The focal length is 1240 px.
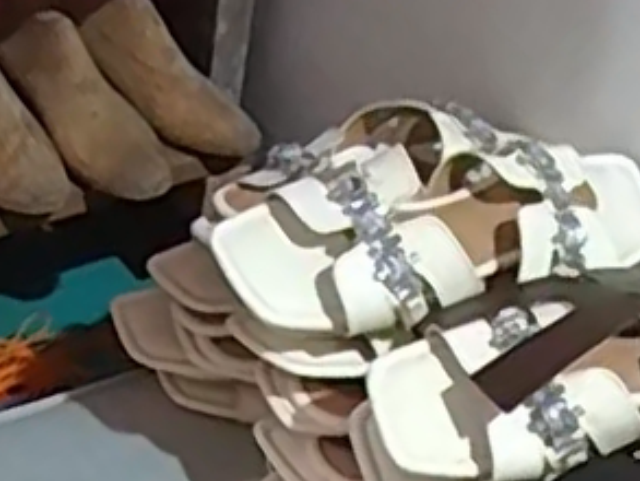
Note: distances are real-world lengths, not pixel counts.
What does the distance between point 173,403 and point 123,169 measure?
175 mm

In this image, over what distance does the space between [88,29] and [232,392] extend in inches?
13.72

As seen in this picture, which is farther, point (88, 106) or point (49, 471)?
point (88, 106)

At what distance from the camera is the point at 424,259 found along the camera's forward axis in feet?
2.137

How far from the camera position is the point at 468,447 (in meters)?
0.595

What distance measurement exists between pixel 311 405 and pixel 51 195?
0.933ft

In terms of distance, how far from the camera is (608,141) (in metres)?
0.809

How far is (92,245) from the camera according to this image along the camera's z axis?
45.51 inches

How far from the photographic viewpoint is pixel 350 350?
67.2cm

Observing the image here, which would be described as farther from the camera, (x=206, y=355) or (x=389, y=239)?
(x=206, y=355)

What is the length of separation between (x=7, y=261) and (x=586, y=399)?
2.279ft

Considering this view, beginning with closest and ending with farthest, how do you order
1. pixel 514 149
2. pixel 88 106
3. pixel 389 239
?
pixel 389 239 < pixel 514 149 < pixel 88 106

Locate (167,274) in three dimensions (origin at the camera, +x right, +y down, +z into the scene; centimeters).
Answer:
(-9.4, 2.1, 76.4)

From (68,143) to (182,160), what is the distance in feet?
0.290

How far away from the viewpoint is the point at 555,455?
1.951 feet

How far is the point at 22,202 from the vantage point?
855 mm

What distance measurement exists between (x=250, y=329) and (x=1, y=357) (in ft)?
1.252

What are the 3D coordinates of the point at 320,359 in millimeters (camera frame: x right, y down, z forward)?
(0, 64, 667)

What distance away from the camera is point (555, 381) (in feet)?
1.949

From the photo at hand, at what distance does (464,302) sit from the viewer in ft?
2.162

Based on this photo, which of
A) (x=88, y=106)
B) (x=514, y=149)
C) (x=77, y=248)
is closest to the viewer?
(x=514, y=149)

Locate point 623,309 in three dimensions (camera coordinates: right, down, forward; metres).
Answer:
(0.147, 0.034, 0.629)
